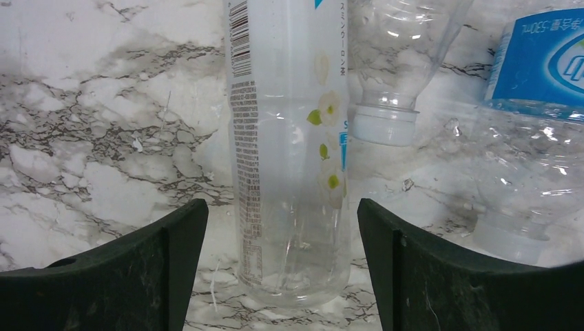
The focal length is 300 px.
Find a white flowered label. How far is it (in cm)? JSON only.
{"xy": [289, 152], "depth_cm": 13.4}
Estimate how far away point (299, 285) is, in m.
0.148
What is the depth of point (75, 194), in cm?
21.8
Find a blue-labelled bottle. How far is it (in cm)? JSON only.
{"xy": [537, 89], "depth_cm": 13.2}
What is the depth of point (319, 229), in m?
0.146
